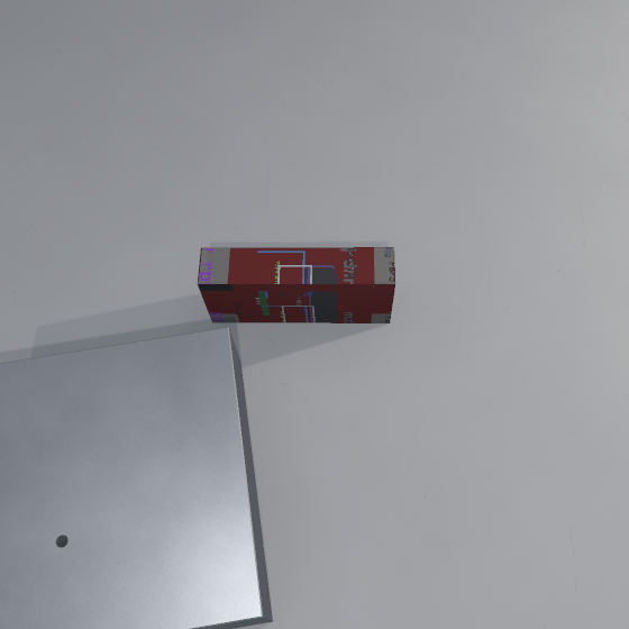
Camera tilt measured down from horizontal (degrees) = 65
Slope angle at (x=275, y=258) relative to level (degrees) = 0
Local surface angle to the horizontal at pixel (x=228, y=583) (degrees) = 0
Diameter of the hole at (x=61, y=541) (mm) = 5
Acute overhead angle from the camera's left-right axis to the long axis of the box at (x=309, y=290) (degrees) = 1
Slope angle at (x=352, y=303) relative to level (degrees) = 90
